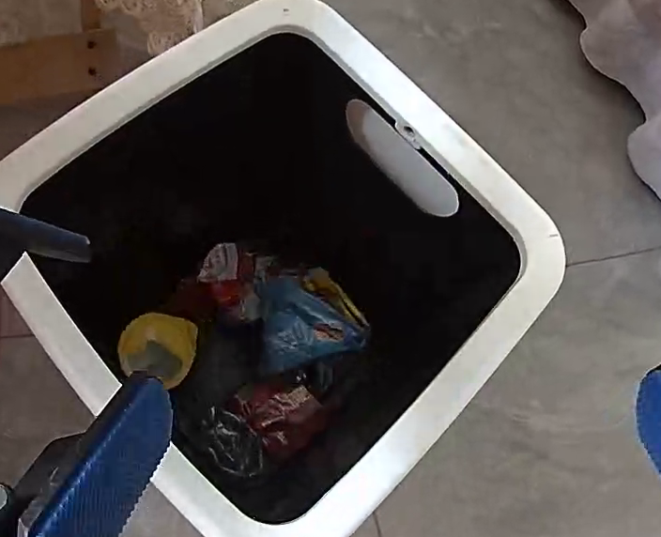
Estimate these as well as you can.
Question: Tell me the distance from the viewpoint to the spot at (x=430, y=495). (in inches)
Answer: 19.4 in

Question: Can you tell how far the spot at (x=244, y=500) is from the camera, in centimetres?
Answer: 21.1 cm

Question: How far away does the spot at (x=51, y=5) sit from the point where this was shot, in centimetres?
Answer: 43.5 cm

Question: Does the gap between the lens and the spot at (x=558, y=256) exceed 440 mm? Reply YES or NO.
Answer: NO

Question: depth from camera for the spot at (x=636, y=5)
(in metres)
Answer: 0.578 m

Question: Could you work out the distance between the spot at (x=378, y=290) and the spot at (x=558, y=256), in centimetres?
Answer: 18.0 cm

